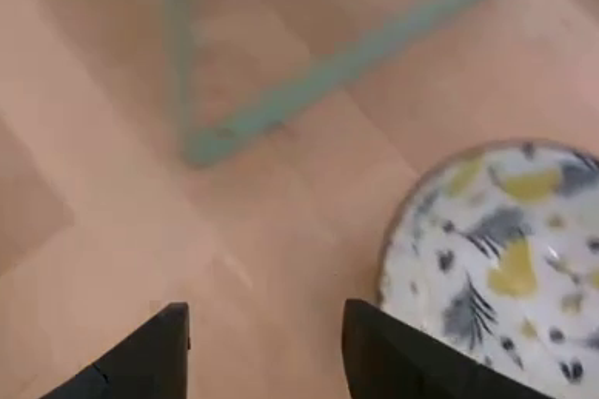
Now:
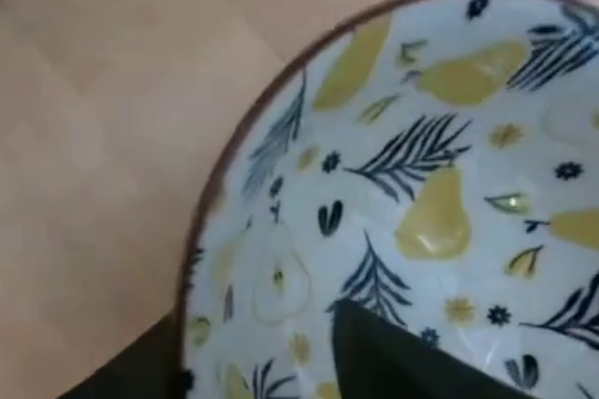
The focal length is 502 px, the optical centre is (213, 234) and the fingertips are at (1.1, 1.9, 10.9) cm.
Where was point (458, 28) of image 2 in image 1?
[520, 161]
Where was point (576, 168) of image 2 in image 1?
out of view
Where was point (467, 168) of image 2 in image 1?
[531, 240]
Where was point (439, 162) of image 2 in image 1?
[514, 234]
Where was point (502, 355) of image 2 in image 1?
[559, 360]
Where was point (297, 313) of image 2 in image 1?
[424, 313]
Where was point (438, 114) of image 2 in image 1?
[511, 205]
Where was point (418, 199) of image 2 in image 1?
[501, 256]
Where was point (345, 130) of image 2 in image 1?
[457, 209]
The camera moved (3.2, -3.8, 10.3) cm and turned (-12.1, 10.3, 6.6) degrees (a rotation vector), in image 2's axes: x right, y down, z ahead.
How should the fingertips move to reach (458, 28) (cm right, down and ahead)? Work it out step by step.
In image 1: (520, 161)
Lens distortion: too large to triangulate
Estimated depth ≈ 9.4 cm
Right of the camera = (x - centre x) × depth / focal length = (458 - 213) × 9.4 / 502 = 4.6 cm
Down from the camera = (y - centre y) × depth / focal length = (28 - 234) × 9.4 / 502 = -3.9 cm
Offset = (right, down, depth) - fingertips = (4.6, -3.9, 9.4) - (1.1, 1.9, 10.9) = (3.5, -5.8, -1.5) cm
Would closing now pinch that exact spot? no
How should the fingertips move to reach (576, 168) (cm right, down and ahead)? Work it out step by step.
In image 1: out of view, so can't triangulate
Estimated depth ≈ 11.6 cm
Right of the camera = (x - centre x) × depth / focal length = (576 - 213) × 11.6 / 502 = 8.4 cm
Down from the camera = (y - centre y) × depth / focal length = (168 - 234) × 11.6 / 502 = -1.5 cm
Offset = (right, down, depth) - fingertips = (8.4, -1.5, 11.6) - (1.1, 1.9, 10.9) = (7.3, -3.4, 0.7) cm
Would closing now pinch that exact spot? no
